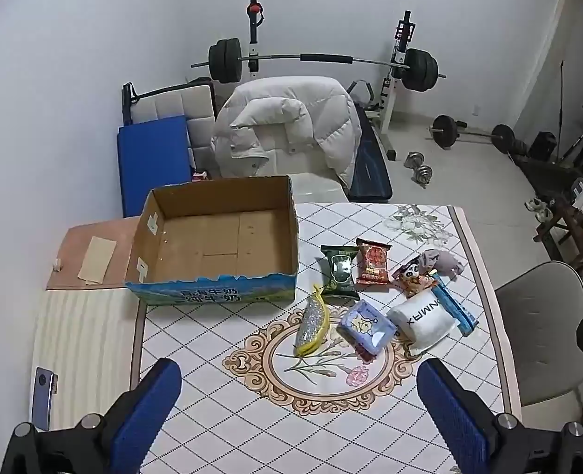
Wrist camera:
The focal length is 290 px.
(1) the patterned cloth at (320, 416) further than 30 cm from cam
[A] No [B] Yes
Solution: [B]
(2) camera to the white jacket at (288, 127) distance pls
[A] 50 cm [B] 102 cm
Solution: [B]
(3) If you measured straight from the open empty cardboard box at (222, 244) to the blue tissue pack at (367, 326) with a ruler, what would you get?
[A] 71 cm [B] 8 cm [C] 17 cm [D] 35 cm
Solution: [D]
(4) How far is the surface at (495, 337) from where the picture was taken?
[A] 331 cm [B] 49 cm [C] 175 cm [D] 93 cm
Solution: [B]
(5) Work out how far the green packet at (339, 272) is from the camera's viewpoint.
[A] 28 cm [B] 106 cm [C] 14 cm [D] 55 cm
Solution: [D]
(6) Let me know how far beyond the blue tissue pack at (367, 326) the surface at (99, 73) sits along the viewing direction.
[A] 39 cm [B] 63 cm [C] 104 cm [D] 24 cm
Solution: [D]
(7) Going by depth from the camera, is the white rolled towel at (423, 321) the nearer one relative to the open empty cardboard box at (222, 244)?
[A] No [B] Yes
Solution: [B]
